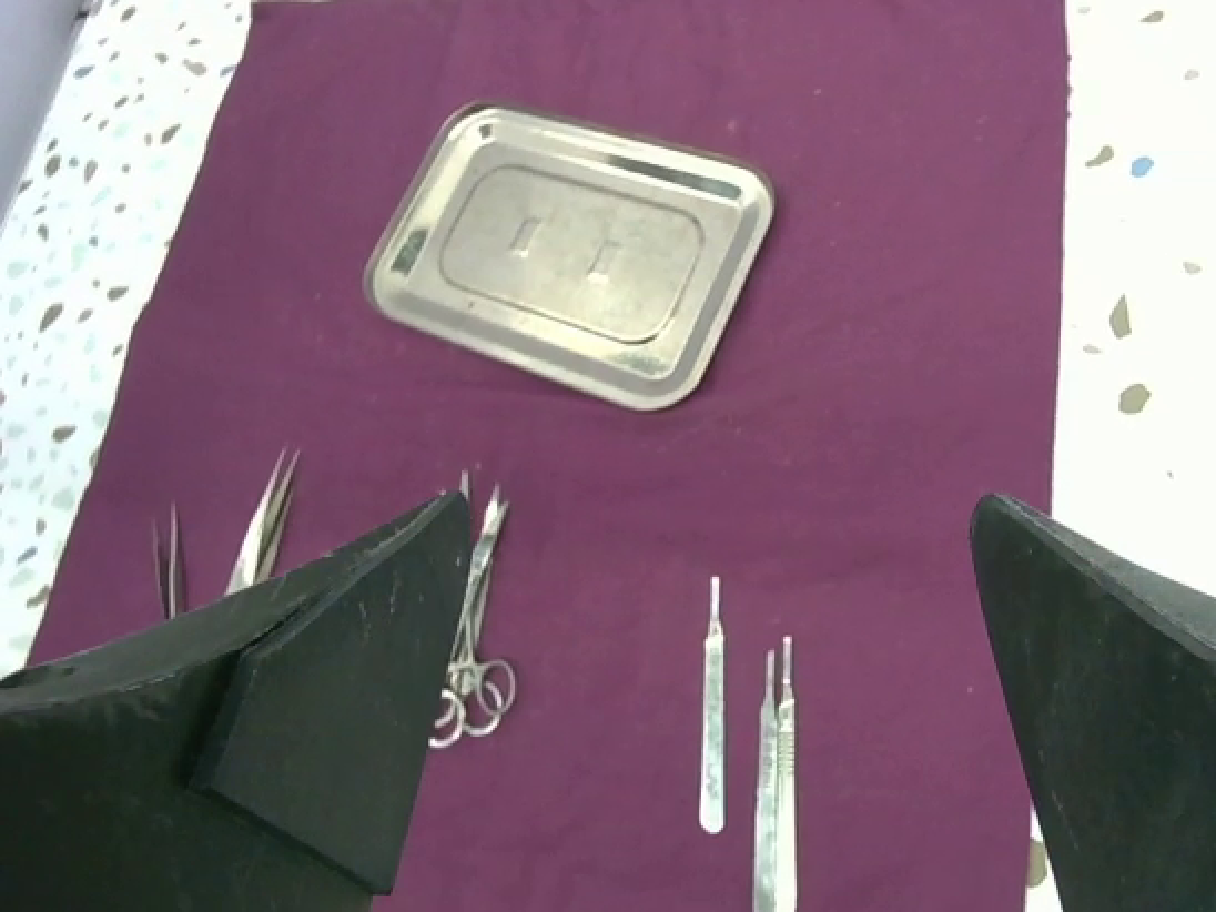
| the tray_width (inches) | 6.5 |
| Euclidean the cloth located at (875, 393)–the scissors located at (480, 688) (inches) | 10.6 |
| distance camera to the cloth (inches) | 18.8 |
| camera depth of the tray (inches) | 21.6 |
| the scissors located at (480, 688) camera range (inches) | 18.8 |
